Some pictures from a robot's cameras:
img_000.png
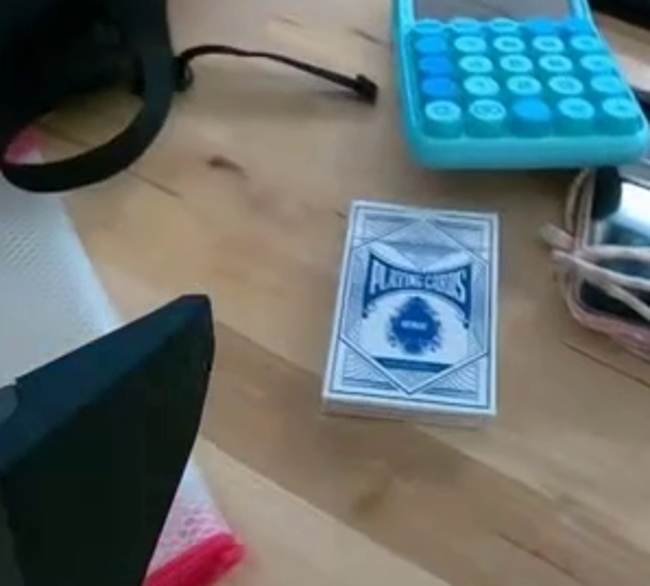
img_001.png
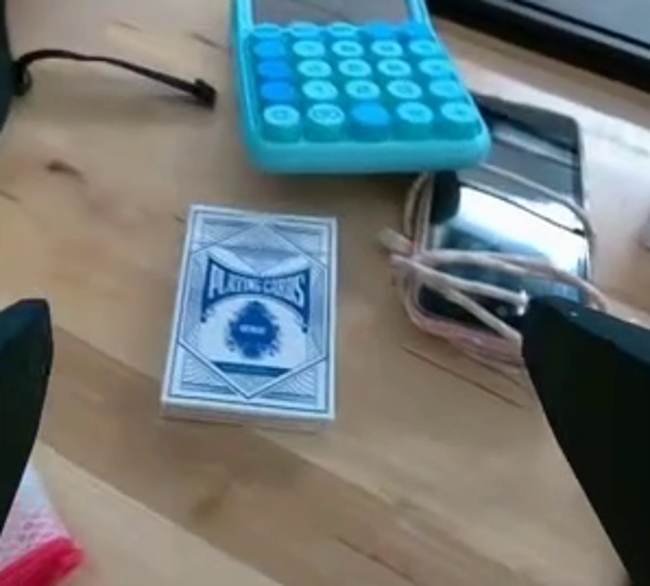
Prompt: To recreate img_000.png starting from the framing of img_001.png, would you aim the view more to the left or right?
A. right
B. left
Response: B

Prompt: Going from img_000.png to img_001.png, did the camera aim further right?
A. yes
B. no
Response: A

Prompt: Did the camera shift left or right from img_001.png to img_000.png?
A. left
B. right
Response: A

